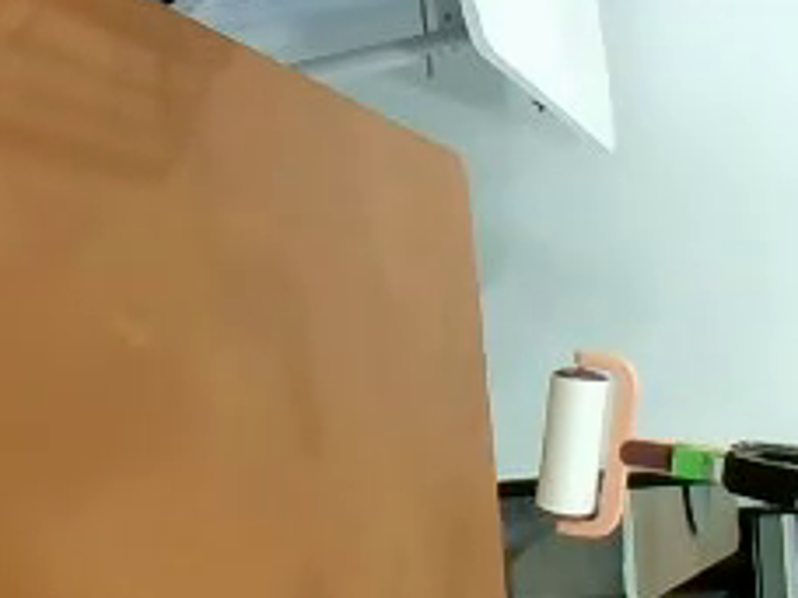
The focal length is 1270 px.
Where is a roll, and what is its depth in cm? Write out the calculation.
Pixel: (579, 396)
Edges: (564, 516), (584, 367)
Apparent span = sqrt((584 - 564)^2 + (516 - 367)^2) = 150 px
True span: about 11.0 cm
Depth = focal length * true span / apparent span = 1270 * 11.0 / 150 = 93.1 cm
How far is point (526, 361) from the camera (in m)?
2.162
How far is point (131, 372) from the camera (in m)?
0.720
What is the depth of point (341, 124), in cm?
102.9
